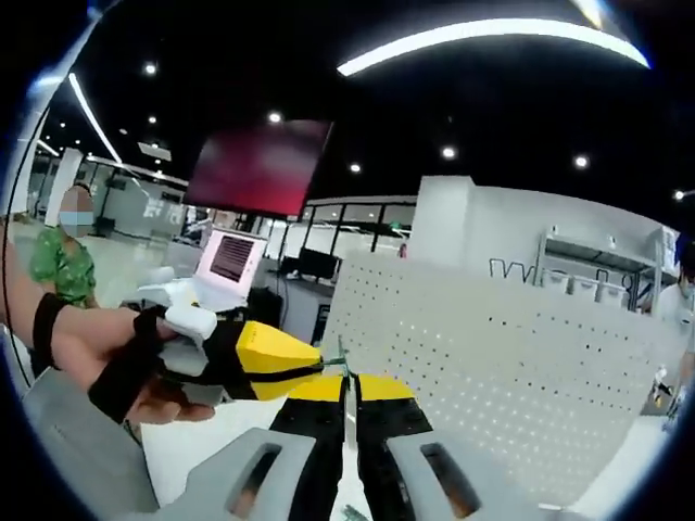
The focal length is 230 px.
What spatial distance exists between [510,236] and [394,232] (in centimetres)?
208.2

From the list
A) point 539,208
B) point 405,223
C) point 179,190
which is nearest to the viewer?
point 539,208

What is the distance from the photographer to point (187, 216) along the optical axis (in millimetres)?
4678

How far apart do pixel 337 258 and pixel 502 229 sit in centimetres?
226.1

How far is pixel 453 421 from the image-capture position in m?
0.30

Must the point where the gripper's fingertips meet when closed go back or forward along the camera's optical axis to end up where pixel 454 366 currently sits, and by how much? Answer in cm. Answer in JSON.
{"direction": "forward", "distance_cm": 19.7}

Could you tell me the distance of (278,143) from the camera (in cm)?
65.4

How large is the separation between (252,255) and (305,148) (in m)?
0.41

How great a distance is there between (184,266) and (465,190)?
424.2 cm

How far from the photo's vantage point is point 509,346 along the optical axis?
0.886 ft

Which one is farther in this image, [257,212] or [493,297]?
[257,212]

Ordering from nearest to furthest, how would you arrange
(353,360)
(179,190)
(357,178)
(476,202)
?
(353,360) → (476,202) → (357,178) → (179,190)

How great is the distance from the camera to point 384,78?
1744 mm

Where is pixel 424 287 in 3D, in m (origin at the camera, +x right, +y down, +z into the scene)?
(0.129, 0.033, 0.390)

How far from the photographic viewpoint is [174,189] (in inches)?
179.97

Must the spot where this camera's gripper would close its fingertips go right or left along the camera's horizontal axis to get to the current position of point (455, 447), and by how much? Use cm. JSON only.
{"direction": "right", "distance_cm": 1.9}

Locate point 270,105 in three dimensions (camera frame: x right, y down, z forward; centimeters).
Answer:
(-111.7, -227.7, 247.0)

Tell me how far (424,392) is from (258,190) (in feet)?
2.28

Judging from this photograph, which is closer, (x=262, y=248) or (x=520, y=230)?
(x=262, y=248)

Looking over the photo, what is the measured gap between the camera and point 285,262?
9.979ft

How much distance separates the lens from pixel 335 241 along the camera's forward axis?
4.87 meters

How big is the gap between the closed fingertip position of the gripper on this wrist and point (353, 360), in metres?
0.37

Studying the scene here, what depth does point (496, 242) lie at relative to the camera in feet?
7.64

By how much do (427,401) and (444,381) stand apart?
51mm

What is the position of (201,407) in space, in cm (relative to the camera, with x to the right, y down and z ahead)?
(-9.4, 8.7, 10.2)

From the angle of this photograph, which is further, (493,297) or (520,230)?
(520,230)

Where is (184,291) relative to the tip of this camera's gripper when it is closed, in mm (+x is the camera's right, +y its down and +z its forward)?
(-158, -35, 35)
